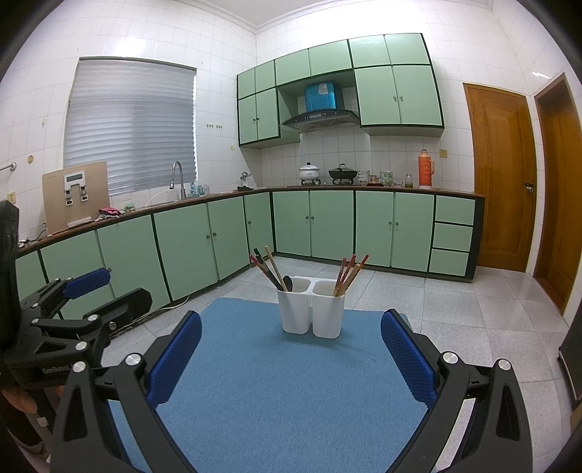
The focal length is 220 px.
Query: Which side should I shove the sink tap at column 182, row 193 from, right or left, so it slides out of the frame across the more distant side edge?
Result: Left
Query: If you stood opposite the camera facing the lens, which side is the sink tap on, right or left?
Result: Right
